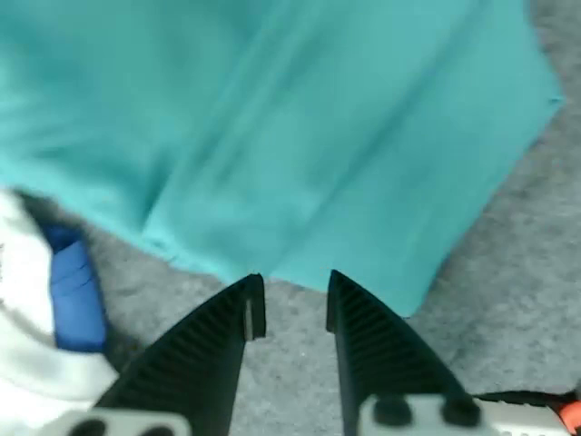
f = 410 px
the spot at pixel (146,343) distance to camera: 0.197 metres
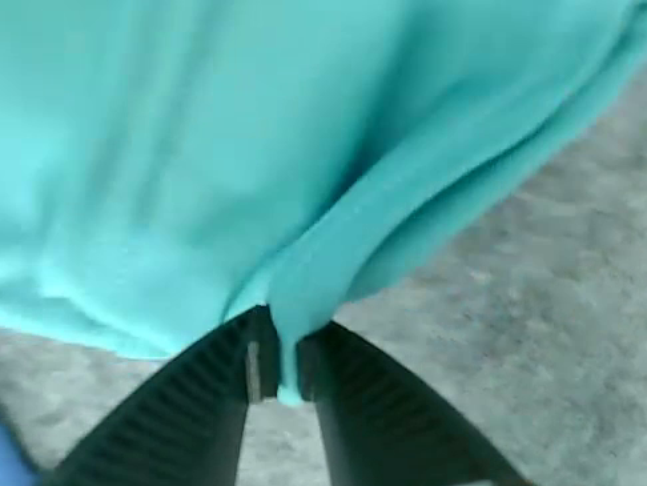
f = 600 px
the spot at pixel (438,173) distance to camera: 0.127 metres
